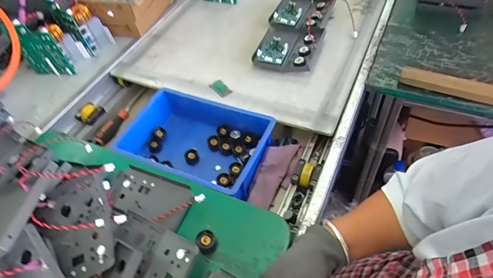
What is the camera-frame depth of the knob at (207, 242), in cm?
49.7
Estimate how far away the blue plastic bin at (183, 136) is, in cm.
69.7
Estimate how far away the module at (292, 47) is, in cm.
79.2
